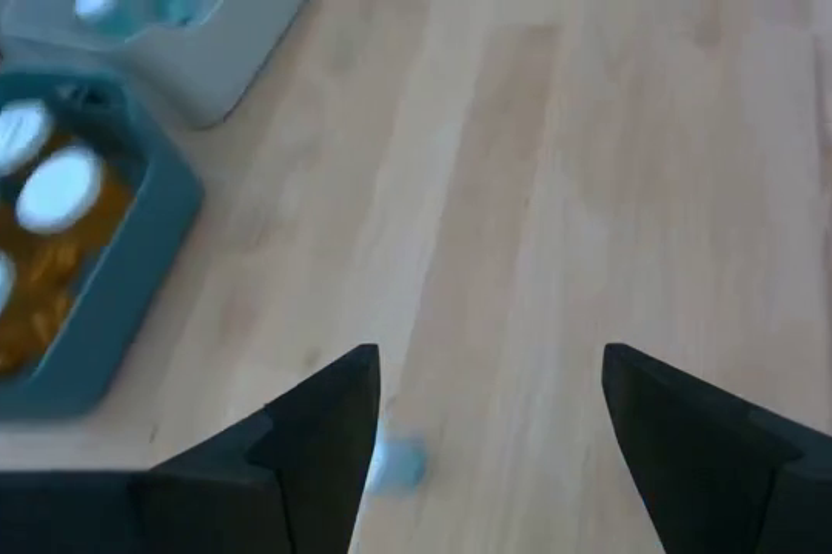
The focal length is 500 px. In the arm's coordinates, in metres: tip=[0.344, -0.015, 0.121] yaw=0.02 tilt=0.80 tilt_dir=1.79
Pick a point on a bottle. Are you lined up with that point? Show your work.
Bottle: at (22, 136)
Spot straight below the gripper: (533, 440)
Error right in the picture ≈ -0.280 m
Error up in the picture ≈ 0.171 m
Picture right, in the arm's axes = (cos(yaw), sin(yaw)) = (cos(0.02), sin(0.02)) = (1.000, 0.020)
Picture up, in the arm's axes = (-sin(yaw), cos(yaw)) = (-0.020, 1.000)
Move = error right × picture right + error up × picture up = -0.280 × (1.000, 0.020) + 0.171 × (-0.020, 1.000) = (-0.283, 0.165) m
Goal = tip + move = (0.344, -0.015) + (-0.283, 0.165) = (0.061, 0.150) m
Distance to move = √((-0.283)² + 0.165²) = 0.328 m
Lined up (within 0.02 m)? 0.328 ≥ 0.02, so no
